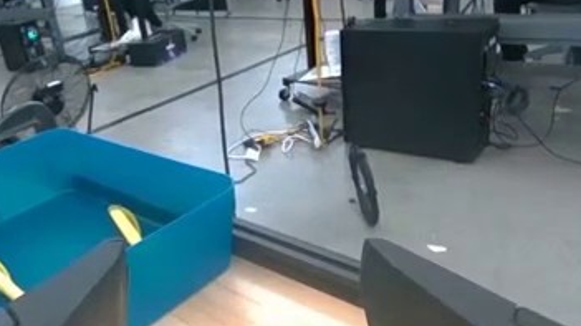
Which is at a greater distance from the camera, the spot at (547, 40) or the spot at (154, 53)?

The spot at (154, 53) is deeper.

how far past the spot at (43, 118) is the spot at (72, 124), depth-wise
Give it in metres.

The gap is 2.11 m.

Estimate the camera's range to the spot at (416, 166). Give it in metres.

It's 2.51 m away.

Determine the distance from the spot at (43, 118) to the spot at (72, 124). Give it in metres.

About 2.29 m apart.

